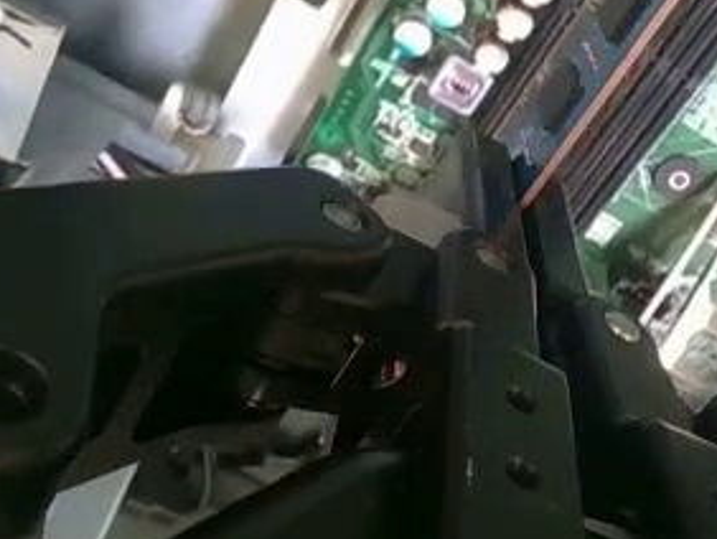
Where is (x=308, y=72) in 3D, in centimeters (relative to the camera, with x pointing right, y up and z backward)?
(-1.1, 4.7, -23.9)

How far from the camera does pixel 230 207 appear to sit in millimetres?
103

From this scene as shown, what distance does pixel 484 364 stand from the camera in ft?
0.313

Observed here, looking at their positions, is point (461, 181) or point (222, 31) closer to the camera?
point (461, 181)

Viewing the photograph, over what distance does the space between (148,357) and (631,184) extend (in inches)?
6.45

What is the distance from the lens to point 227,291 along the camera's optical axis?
3.88 inches

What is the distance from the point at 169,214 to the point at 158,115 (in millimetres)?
144

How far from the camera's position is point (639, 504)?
0.299 feet

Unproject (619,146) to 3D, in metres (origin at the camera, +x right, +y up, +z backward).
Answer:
(0.059, 0.028, -0.223)

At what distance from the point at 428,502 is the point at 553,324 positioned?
0.167 feet

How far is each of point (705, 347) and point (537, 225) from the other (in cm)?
13.2

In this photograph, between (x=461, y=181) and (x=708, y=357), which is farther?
(x=708, y=357)

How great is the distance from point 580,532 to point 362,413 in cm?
3.8

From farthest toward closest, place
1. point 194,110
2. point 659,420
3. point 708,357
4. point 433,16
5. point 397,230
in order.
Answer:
point 708,357
point 194,110
point 433,16
point 397,230
point 659,420

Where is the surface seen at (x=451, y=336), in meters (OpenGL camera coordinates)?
(0.009, -0.007, -0.101)

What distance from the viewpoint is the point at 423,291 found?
116mm

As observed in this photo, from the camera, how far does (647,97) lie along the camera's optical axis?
0.708 feet

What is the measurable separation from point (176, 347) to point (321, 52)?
148mm

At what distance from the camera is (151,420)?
0.102 meters

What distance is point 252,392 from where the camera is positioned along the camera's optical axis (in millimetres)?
109

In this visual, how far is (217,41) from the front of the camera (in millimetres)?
244

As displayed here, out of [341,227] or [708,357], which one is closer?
[341,227]

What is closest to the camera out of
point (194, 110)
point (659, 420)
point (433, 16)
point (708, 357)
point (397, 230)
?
point (659, 420)
